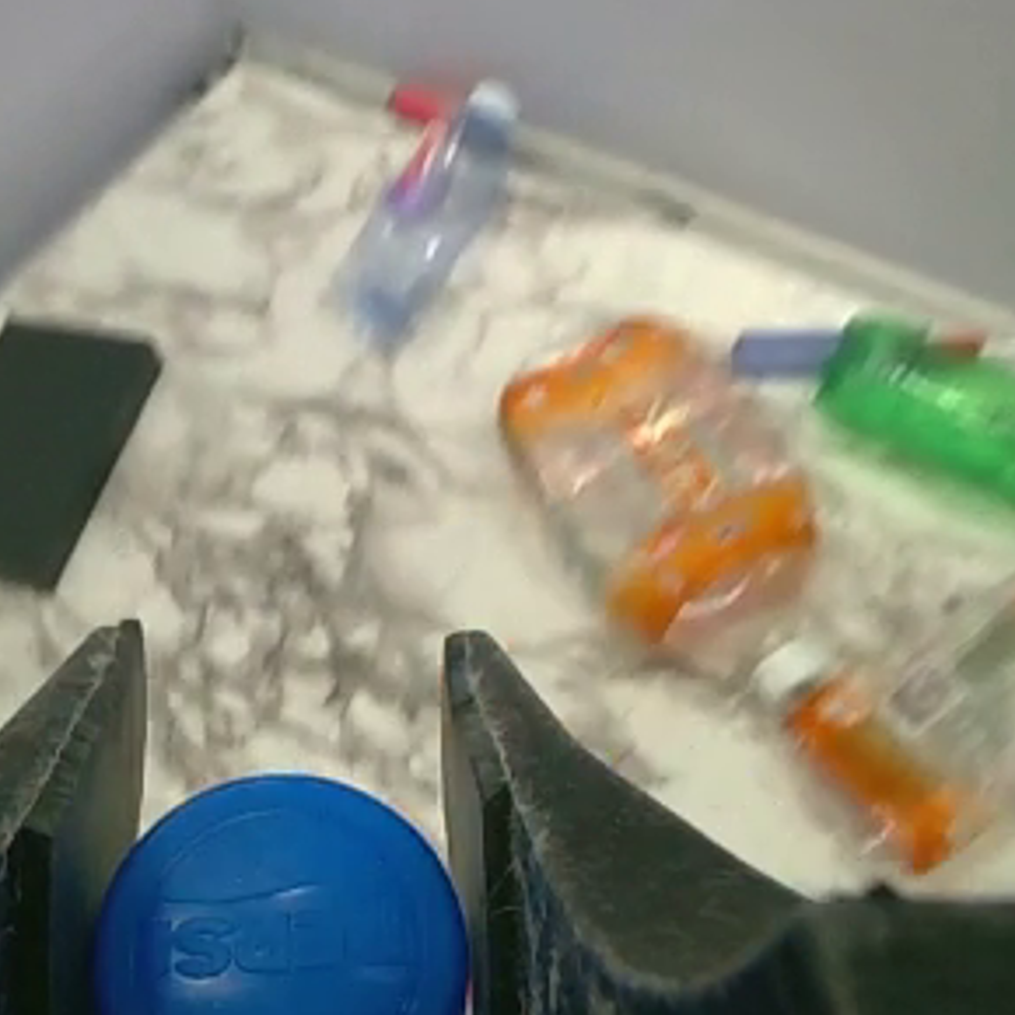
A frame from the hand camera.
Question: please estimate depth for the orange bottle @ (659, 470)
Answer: 62.9 centimeters.

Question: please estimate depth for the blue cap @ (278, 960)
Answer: 10.4 centimeters.

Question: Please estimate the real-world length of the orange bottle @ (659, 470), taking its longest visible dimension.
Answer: 15.7 centimeters.

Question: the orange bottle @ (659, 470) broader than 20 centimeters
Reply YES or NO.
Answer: NO.

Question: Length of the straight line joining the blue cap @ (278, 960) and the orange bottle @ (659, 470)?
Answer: 54.5 centimeters.

